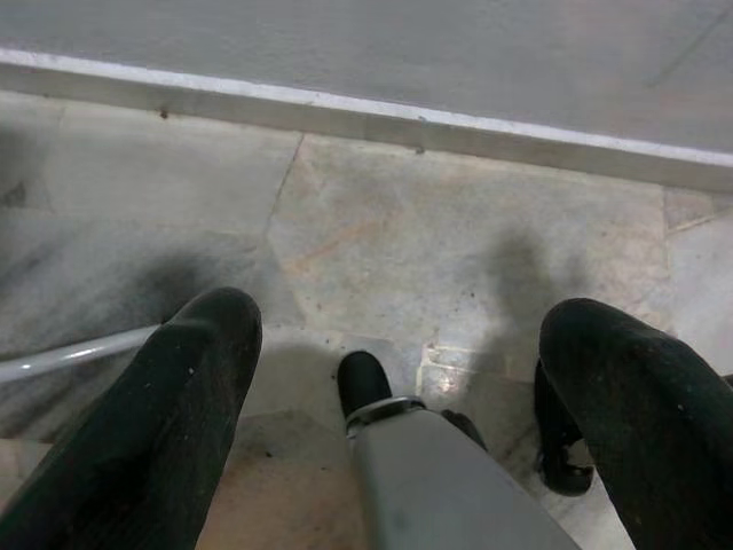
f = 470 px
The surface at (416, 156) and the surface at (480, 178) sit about 10.2 cm from each other.
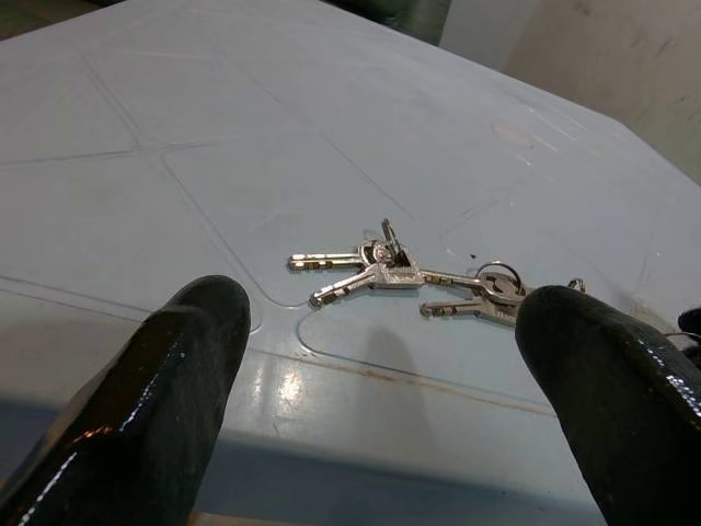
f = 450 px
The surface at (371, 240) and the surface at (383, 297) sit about 3.2 cm from each other.
